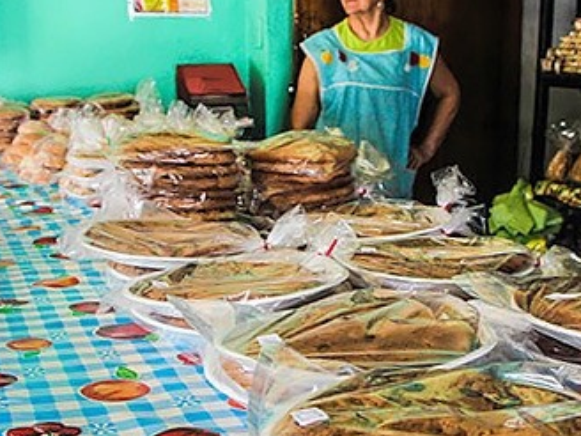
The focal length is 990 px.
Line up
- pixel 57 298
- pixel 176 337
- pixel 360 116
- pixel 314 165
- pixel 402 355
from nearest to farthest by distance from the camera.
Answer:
pixel 402 355 < pixel 176 337 < pixel 57 298 < pixel 314 165 < pixel 360 116

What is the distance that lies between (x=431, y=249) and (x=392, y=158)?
70.5 inches

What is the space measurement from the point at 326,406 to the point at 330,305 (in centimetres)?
33

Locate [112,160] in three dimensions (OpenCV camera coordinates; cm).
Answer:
(-38, -12, 210)

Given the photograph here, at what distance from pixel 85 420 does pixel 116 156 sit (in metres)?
1.07

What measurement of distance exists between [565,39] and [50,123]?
1556 millimetres

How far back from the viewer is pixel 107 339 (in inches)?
53.4

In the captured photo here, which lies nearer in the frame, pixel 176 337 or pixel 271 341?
pixel 271 341

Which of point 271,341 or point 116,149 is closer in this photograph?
point 271,341

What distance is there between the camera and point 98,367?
124cm

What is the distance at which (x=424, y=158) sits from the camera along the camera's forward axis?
3.45 meters

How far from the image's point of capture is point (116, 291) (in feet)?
4.76

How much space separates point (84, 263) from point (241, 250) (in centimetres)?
34

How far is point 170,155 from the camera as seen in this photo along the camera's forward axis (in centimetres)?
202

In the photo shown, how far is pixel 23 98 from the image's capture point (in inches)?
139

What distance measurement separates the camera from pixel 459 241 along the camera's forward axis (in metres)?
1.67

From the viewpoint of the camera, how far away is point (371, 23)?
3.30 m

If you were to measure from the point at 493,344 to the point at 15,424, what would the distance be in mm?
529

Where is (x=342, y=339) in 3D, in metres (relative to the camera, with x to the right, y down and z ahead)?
(0.06, 0.14, 1.11)

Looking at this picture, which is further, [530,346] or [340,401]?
[530,346]

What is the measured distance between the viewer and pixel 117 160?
6.73 ft

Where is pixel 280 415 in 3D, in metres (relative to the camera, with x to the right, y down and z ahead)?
(-0.01, 0.18, 0.91)

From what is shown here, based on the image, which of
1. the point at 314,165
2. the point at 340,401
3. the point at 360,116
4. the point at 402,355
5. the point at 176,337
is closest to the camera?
the point at 340,401
